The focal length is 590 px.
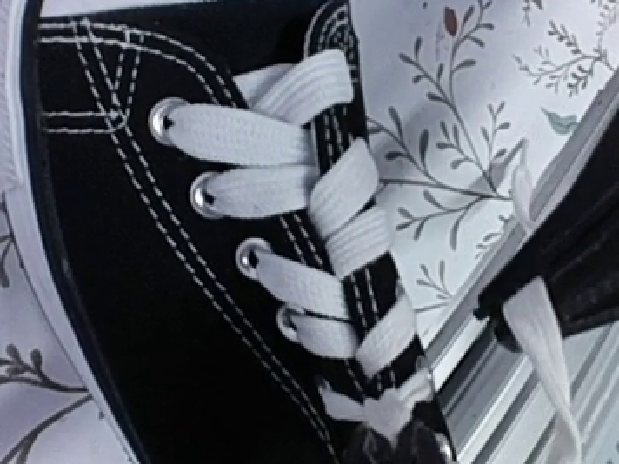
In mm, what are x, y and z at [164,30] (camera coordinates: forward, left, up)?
(110, 29, 39)

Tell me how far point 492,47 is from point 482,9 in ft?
0.053

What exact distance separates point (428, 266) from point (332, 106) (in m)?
0.097

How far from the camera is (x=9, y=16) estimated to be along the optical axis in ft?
0.352

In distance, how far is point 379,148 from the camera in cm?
18.9

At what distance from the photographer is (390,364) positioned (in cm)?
11.7

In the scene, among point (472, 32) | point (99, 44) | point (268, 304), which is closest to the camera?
point (99, 44)

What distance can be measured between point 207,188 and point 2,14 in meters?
0.059

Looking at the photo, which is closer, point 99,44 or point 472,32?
point 99,44

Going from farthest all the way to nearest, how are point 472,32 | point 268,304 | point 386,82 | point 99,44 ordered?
point 472,32 > point 386,82 > point 268,304 > point 99,44

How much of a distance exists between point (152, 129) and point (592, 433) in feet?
0.815

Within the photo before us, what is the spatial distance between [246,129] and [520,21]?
166mm

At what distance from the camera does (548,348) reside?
112 millimetres

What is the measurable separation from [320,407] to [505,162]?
0.132 meters

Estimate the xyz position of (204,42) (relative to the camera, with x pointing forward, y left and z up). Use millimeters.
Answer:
(114, 22, 37)

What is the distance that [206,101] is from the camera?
116mm

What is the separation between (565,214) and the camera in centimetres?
11.4

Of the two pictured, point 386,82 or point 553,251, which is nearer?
point 553,251

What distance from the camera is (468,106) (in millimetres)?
211

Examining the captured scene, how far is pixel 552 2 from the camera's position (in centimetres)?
24.1

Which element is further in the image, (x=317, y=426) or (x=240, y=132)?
(x=317, y=426)

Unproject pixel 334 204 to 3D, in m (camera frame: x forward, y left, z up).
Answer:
(0.119, -0.005, 0.006)

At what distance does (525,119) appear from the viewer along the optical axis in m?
0.229
